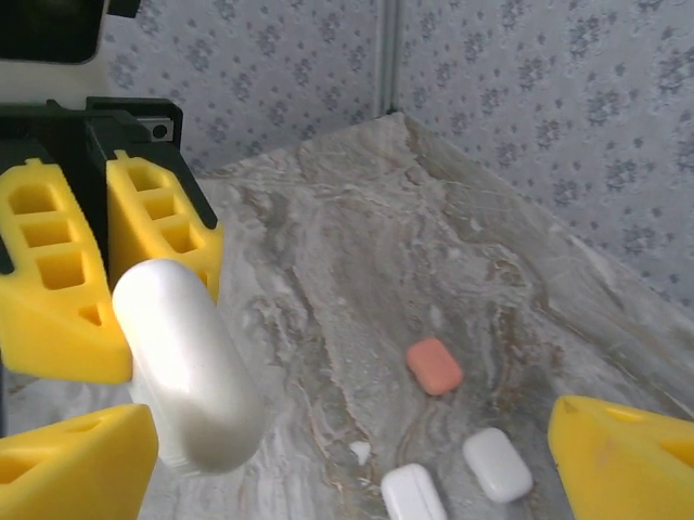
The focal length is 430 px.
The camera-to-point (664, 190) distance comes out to 485 millimetres.
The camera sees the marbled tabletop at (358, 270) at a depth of 552 millimetres.
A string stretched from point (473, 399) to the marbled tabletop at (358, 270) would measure 211 millimetres.
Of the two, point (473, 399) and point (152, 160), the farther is point (473, 399).
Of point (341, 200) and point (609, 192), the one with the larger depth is point (341, 200).
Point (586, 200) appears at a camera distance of 577 millimetres.
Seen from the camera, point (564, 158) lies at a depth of 581 millimetres.
